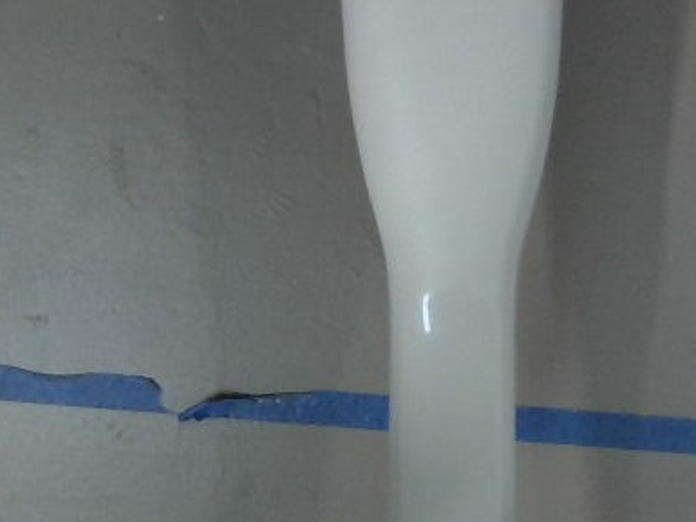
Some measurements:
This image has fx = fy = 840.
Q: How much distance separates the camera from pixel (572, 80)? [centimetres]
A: around 19.1 cm
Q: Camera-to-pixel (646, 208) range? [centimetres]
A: around 19.5 cm
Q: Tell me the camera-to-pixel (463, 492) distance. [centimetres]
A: around 15.8 cm
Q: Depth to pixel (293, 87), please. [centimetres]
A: around 20.1 cm
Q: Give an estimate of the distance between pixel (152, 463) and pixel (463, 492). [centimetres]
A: around 10.2 cm
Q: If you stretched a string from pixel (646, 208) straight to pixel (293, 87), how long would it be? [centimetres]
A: around 8.8 cm
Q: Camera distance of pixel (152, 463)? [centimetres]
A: around 22.7 cm
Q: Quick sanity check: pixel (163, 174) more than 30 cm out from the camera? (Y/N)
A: N
